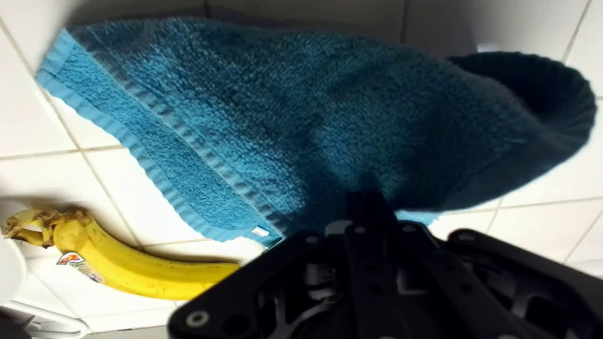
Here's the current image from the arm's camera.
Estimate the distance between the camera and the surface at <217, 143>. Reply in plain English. Depth: 16.7 cm.
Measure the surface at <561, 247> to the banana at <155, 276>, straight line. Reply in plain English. Roughly 41.8 cm in a straight line.
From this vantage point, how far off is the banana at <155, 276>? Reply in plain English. It's 31.2 cm away.
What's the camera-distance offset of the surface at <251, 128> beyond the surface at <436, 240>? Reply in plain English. The surface at <251, 128> sits 4.1 cm further back.
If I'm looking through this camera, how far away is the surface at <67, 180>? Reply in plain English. It's 26.3 cm away.
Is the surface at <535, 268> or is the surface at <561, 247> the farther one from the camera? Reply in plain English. That would be the surface at <561, 247>.
